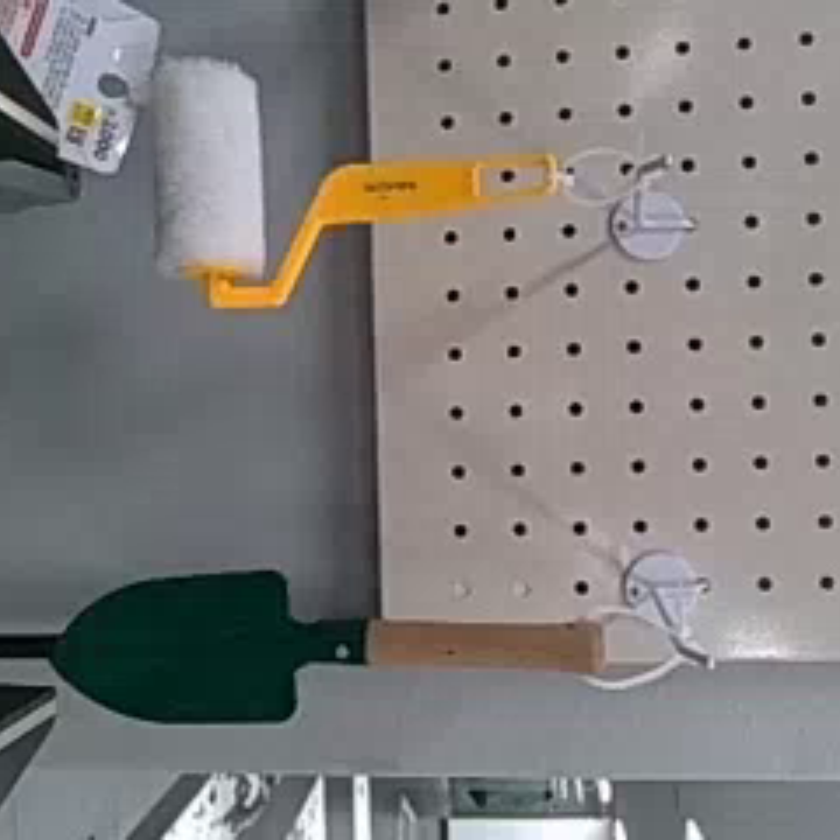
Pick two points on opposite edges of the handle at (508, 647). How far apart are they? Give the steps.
Physical size ≈ 8.8 cm
Opposite edges: (368, 645), (603, 649)
Size in the image = √((603 - 368)² + (649 - 645)²) = 235 px
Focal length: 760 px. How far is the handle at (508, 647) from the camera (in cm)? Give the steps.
Distance = focal length × physical size / size in the image = 760 × 8.8 / 235 = 28.5 cm
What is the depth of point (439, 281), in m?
0.38
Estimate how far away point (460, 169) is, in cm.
29.4
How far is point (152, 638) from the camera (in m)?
0.31
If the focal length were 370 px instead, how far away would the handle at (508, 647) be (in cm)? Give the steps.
Distance = focal length × physical size / size in the image = 370 × 8.8 / 235 = 13.9 cm
